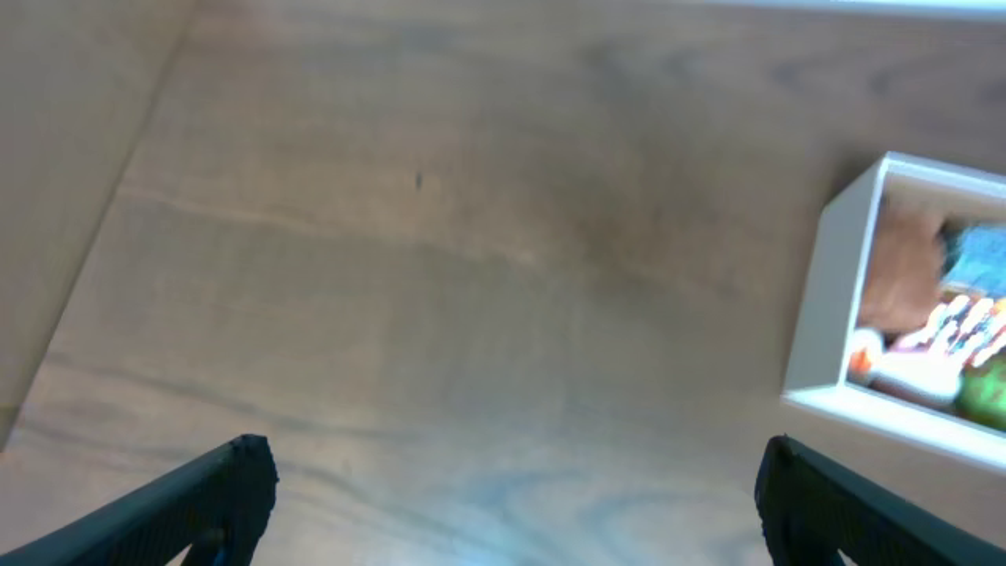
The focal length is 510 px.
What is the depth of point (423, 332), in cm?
50.0
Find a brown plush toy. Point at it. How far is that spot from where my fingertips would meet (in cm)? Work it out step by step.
Where the fingertips would meet: at (501, 464), depth ≈ 9.5 cm
Brown plush toy: at (899, 304), depth ≈ 38.8 cm
Forward = object depth - fingertip depth = 38.8 - 9.5 = 29.3 cm
Right of the fingertips ≈ 30.3 cm
Down from the fingertips ≈ -1.8 cm
Straight-line distance = √(forward² + right² + down²) = √(29.3² + 30.3² + (-1.8)²) = 42.2 cm
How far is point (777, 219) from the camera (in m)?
0.490
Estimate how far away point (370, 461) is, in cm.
47.1
